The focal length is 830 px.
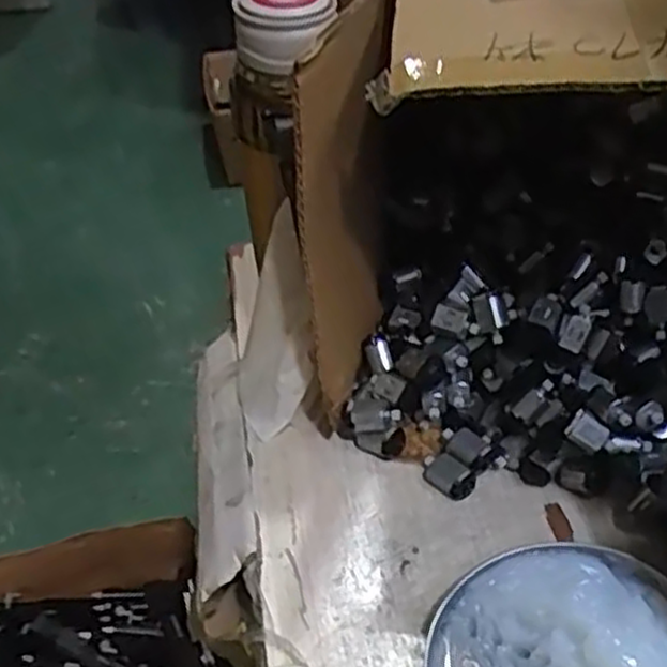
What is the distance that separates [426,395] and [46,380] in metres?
1.275

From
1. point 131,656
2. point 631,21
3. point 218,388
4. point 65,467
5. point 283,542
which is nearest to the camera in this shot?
point 631,21

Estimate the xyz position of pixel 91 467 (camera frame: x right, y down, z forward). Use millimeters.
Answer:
(-396, 227, 1422)

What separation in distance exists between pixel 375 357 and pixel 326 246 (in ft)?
0.294

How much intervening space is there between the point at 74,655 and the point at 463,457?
0.476m

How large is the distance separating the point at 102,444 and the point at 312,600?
3.610 ft

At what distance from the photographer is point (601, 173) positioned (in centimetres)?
55.3

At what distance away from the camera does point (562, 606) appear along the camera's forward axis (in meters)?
0.383

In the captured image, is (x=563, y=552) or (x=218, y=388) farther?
(x=218, y=388)

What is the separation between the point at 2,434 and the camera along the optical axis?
55.89 inches

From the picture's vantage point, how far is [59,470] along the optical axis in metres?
1.407

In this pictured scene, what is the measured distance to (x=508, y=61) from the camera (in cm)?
37.2

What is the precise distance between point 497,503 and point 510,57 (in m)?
0.235

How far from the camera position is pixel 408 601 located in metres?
0.417

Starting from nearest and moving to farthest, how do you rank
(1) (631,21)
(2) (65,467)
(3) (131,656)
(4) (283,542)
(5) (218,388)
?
1. (1) (631,21)
2. (4) (283,542)
3. (5) (218,388)
4. (3) (131,656)
5. (2) (65,467)

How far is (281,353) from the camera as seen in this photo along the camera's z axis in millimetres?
500

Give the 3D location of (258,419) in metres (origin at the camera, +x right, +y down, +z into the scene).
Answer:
(-0.045, 0.053, 0.512)

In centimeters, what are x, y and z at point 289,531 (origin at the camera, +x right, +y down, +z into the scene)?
(-2.4, 11.0, 45.5)

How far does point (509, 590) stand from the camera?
401 millimetres

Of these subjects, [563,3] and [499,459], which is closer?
[563,3]

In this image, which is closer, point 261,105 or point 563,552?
point 563,552

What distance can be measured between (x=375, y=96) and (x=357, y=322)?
6.52 inches

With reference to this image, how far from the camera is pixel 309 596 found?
1.393ft
